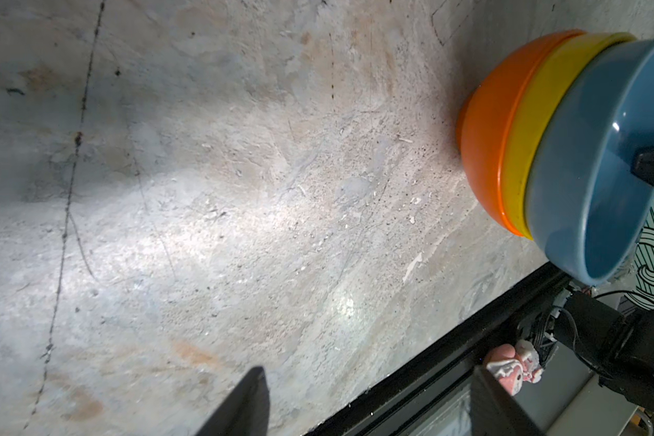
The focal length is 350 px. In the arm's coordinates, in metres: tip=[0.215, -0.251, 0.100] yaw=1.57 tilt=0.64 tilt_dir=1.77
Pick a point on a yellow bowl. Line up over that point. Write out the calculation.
Yellow bowl: at (550, 81)
Where the gripper would land: (245, 241)
Gap right in the image ≈ 0.127 m
Gap up in the image ≈ 0.066 m
Image right, in the arm's axes = (cos(yaw), sin(yaw)) = (cos(1.57), sin(1.57)) = (0.001, 1.000)
Image up, in the arm's axes = (-sin(yaw), cos(yaw)) = (-1.000, 0.001)
Move = gap right × image right + gap up × image up = 0.127 × (0.001, 1.000) + 0.066 × (-1.000, 0.001) = (-0.066, 0.127) m
New position = tip + move = (0.215, -0.251) + (-0.066, 0.127) = (0.149, -0.124) m
Length of the move = √((-0.066)² + 0.127²) = 0.143 m
Lined up to begin with (within 0.02 m)? 0.143 ≥ 0.02, so no
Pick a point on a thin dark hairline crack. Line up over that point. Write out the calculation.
Thin dark hairline crack: at (48, 355)
Where the gripper would land: (245, 241)
Gap right in the image ≈ -0.076 m
Gap up in the image ≈ -0.020 m
Image right, in the arm's axes = (cos(yaw), sin(yaw)) = (cos(1.57), sin(1.57)) = (0.001, 1.000)
Image up, in the arm's axes = (-sin(yaw), cos(yaw)) = (-1.000, 0.001)
Move = gap right × image right + gap up × image up = -0.076 × (0.001, 1.000) + (-0.020) × (-1.000, 0.001) = (0.020, -0.076) m
New position = tip + move = (0.215, -0.251) + (0.020, -0.076) = (0.235, -0.327) m
Length of the move = √(0.020² + (-0.076)²) = 0.079 m
Lined up to begin with (within 0.02 m)? 0.079 ≥ 0.02, so no
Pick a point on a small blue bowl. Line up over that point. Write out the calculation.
Small blue bowl: at (564, 201)
Where the gripper would land: (245, 241)
Gap right in the image ≈ 0.113 m
Gap up in the image ≈ 0.021 m
Image right, in the arm's axes = (cos(yaw), sin(yaw)) = (cos(1.57), sin(1.57)) = (0.001, 1.000)
Image up, in the arm's axes = (-sin(yaw), cos(yaw)) = (-1.000, 0.001)
Move = gap right × image right + gap up × image up = 0.113 × (0.001, 1.000) + 0.021 × (-1.000, 0.001) = (-0.021, 0.113) m
New position = tip + move = (0.215, -0.251) + (-0.021, 0.113) = (0.194, -0.138) m
Length of the move = √((-0.021)² + 0.113²) = 0.115 m
Lined up to begin with (within 0.02 m)? 0.115 ≥ 0.02, so no
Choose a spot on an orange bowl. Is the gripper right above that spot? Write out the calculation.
Orange bowl: at (488, 110)
Where the gripper would land: (245, 241)
Gap right in the image ≈ 0.121 m
Gap up in the image ≈ 0.051 m
Image right, in the arm's axes = (cos(yaw), sin(yaw)) = (cos(1.57), sin(1.57)) = (0.001, 1.000)
Image up, in the arm's axes = (-sin(yaw), cos(yaw)) = (-1.000, 0.001)
Move = gap right × image right + gap up × image up = 0.121 × (0.001, 1.000) + 0.051 × (-1.000, 0.001) = (-0.051, 0.121) m
New position = tip + move = (0.215, -0.251) + (-0.051, 0.121) = (0.164, -0.130) m
Length of the move = √((-0.051)² + 0.121²) = 0.131 m
Lined up (within 0.02 m)? 0.131 ≥ 0.02, so no
